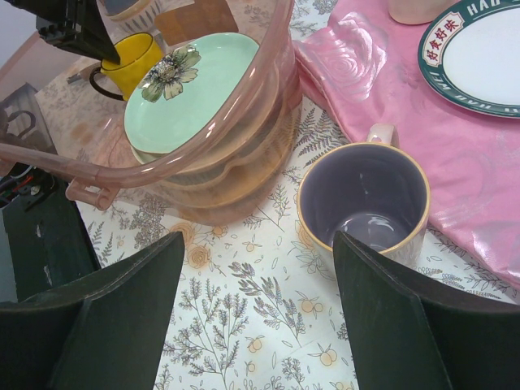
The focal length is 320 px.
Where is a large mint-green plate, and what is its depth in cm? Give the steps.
Position in the image: (183, 91)
Edge pixels: (131, 143), (240, 34)
Apparent size = √((240 − 131)² + (143 − 34)²) = 154 px
True size ≈ 19.6 cm
Distance = focal length × true size / apparent size = 320 × 19.6 / 154 = 40.7 cm
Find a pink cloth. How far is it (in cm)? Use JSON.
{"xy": [360, 72], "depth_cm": 40.3}
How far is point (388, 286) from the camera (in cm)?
8.5
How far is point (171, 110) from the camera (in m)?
0.41
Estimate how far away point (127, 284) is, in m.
0.09
